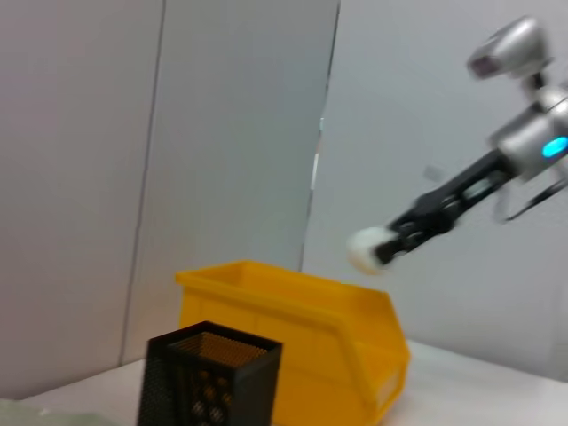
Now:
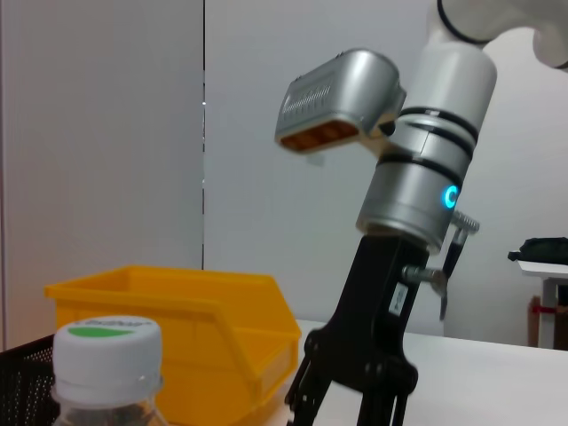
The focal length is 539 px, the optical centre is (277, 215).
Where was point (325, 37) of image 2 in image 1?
[458, 52]
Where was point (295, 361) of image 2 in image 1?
[402, 383]
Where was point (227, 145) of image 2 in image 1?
[340, 151]
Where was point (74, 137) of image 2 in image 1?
[209, 131]
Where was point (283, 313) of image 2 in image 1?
[394, 332]
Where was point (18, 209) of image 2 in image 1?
[155, 195]
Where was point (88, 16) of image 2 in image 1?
[235, 16]
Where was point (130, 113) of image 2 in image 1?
[257, 111]
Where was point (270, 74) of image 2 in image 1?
[394, 83]
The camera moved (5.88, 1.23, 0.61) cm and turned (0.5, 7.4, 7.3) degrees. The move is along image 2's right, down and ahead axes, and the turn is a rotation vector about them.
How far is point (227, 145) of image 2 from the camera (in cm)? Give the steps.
Match in image 1: (340, 151)
Lens distortion: small
Corrected for the turn = (340, 151) rotated by (-0.5, -7.4, -7.3) degrees = (262, 153)
Disparity in x = 262 - 227 = 35 px
Pixels from centre = 262 - 277 = -15 px
Depth = (focal length · move right - pixels from centre · move ahead) / disparity = (539 · 5.88 - (-15) · 0.61) / 35 = (3169.32 - (-9.15)) / 35 = 3178.47 / 35 = 90.8 cm
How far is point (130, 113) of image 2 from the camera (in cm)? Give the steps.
Match in image 1: (257, 111)
Lens distortion: small
Corrected for the turn = (257, 111) rotated by (-0.5, -7.4, -7.3) degrees = (174, 122)
Disparity in x = 174 - 130 = 44 px
Pixels from centre = 174 - 277 = -103 px
Depth = (focal length · move right - pixels from centre · move ahead) / disparity = (539 · 5.88 - (-103) · 0.61) / 44 = (3169.32 - (-62.83)) / 44 = 3232.15 / 44 = 73.5 cm
